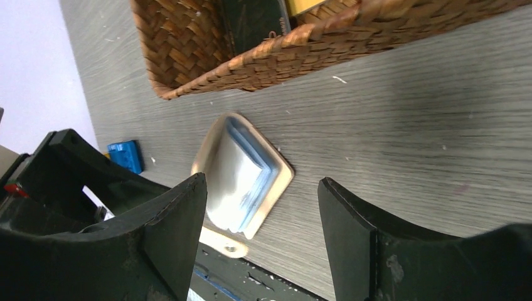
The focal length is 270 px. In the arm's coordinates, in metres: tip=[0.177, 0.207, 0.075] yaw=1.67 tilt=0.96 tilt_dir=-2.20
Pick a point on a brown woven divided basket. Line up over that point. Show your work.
Brown woven divided basket: pixel (348, 29)
Spot straight below the gripper: (328, 157)
Gap right in the picture ≈ 0.050 m
Gap up in the picture ≈ 0.072 m
Picture right, in the arm's axes = (cos(yaw), sin(yaw)) = (cos(1.67), sin(1.67)) = (-0.099, 0.995)
Picture up, in the arm's axes = (-sin(yaw), cos(yaw)) = (-0.995, -0.099)
Move = gap right × picture right + gap up × picture up = 0.050 × (-0.099, 0.995) + 0.072 × (-0.995, -0.099) = (-0.077, 0.043) m
Target = tip + move = (0.177, 0.207) + (-0.077, 0.043) = (0.100, 0.250) m
Distance to move = √((-0.077)² + 0.043²) = 0.088 m
Lined up already (within 0.02 m)? 0.088 ≥ 0.02, so no
